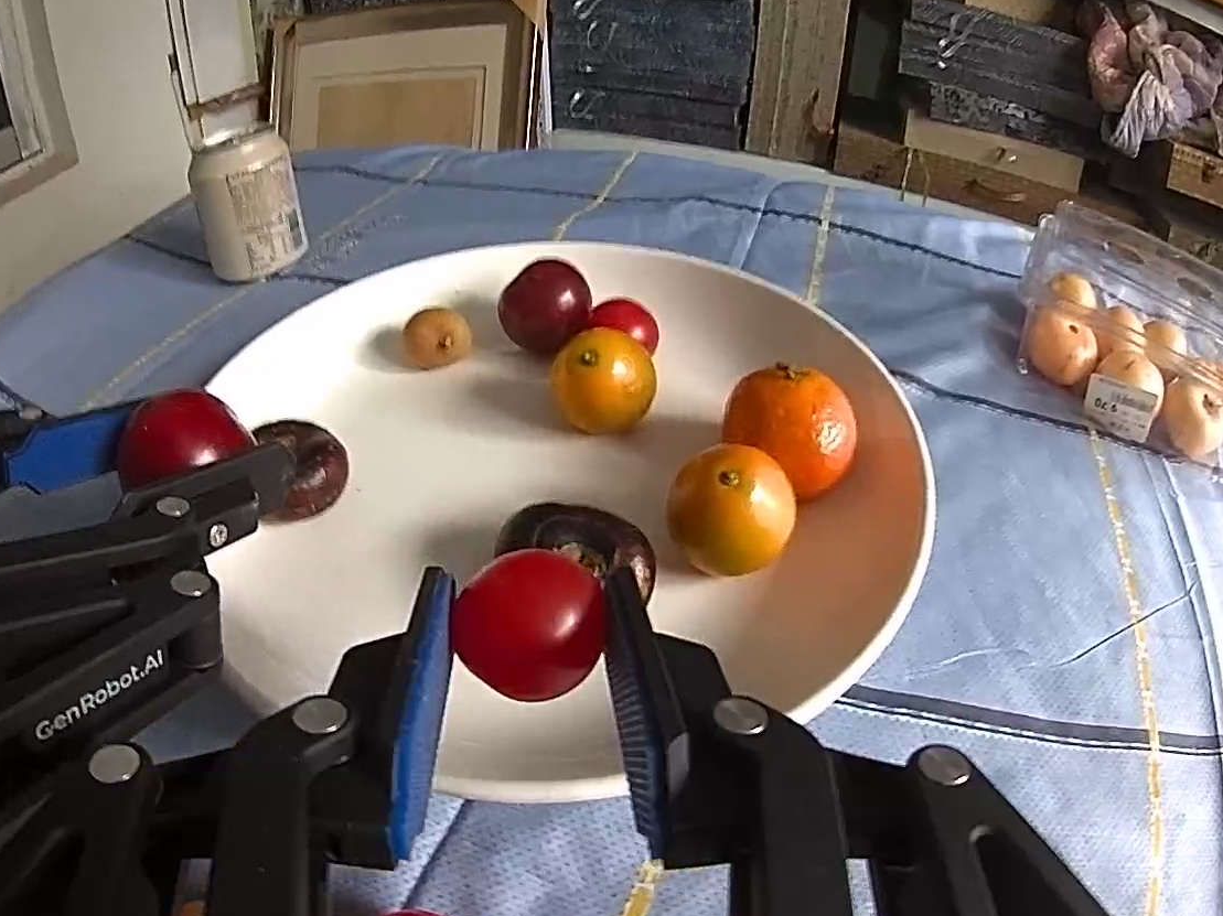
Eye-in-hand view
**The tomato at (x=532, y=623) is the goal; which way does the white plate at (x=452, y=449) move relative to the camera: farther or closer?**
closer

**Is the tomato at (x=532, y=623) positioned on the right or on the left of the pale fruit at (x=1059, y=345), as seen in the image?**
left

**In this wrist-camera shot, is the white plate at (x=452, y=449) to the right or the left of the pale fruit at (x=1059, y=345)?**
left

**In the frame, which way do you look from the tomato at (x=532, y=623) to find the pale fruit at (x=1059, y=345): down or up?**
up

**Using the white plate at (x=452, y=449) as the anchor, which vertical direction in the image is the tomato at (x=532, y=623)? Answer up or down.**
down

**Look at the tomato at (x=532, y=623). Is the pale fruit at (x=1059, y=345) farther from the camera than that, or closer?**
farther

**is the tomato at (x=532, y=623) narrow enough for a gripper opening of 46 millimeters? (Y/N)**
Y

